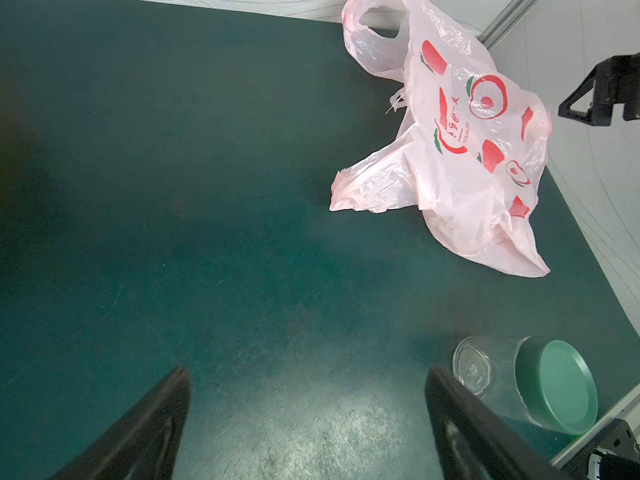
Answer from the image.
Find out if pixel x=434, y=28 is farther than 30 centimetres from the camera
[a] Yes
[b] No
[a]

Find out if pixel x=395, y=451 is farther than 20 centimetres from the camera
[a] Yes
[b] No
[a]

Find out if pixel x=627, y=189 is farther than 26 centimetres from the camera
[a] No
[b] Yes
[b]

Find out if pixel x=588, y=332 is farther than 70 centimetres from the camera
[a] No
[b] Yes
[a]

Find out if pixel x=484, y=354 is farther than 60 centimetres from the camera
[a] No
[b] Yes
[a]

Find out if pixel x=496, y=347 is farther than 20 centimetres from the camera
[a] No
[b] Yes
[b]

